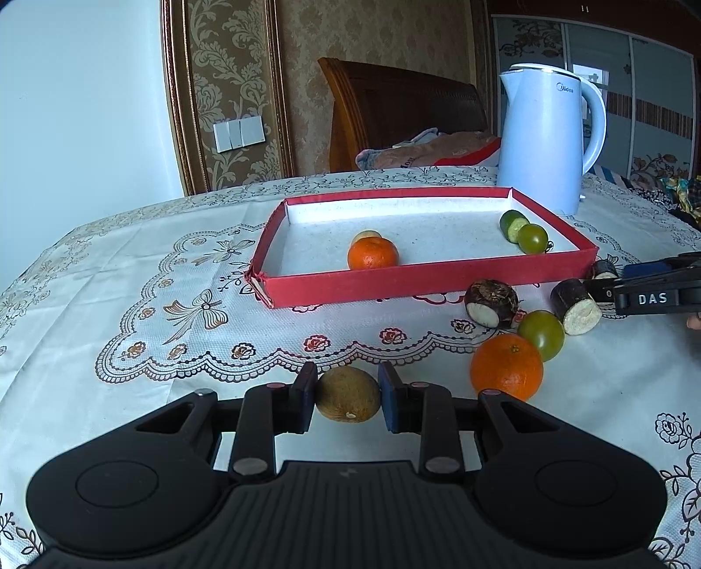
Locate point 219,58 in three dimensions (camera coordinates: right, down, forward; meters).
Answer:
(-0.376, -0.685, 0.732)

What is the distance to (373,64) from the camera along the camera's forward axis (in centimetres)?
123.9

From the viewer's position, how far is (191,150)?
78.2 cm

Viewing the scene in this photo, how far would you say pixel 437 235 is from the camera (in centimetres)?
35.7

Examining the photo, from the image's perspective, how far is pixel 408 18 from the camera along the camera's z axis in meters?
1.380

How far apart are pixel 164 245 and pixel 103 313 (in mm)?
158

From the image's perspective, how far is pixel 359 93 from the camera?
1161 mm

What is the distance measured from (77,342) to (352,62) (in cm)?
139.8

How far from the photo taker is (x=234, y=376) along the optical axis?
203 mm

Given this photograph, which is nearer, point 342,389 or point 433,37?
point 342,389

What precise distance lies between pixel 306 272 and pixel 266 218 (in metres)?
0.182

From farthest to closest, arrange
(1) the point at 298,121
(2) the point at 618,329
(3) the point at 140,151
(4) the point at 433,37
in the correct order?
(4) the point at 433,37, (1) the point at 298,121, (3) the point at 140,151, (2) the point at 618,329

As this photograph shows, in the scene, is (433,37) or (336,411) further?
(433,37)

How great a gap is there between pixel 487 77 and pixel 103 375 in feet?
11.260

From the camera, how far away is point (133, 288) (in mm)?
309

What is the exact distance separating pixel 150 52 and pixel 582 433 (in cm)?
104.0

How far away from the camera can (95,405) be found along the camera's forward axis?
17.3 cm

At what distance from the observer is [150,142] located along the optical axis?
0.715m

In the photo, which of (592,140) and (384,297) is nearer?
(384,297)

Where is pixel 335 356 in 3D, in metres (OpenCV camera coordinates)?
(-0.008, 0.043, 0.215)

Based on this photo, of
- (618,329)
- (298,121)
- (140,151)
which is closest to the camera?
(618,329)

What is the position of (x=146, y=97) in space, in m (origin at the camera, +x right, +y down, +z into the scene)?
(-0.542, -0.522, 0.647)

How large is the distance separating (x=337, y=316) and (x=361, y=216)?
198 mm
